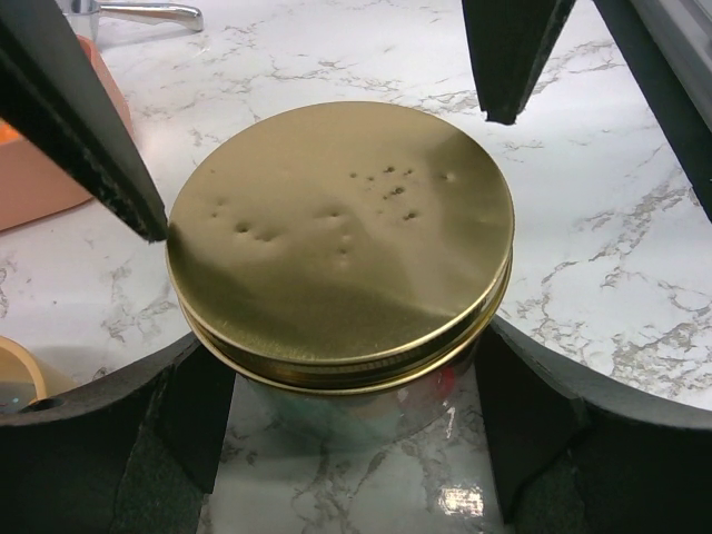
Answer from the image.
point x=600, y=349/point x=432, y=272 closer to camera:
point x=432, y=272
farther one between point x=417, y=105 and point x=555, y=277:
point x=417, y=105
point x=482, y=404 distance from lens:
5.5 in
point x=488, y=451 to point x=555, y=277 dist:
2.8 in
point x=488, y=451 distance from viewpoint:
5.1 in
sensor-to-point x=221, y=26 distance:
12.4 in
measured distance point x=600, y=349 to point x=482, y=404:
1.8 in
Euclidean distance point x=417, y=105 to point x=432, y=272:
6.7 in
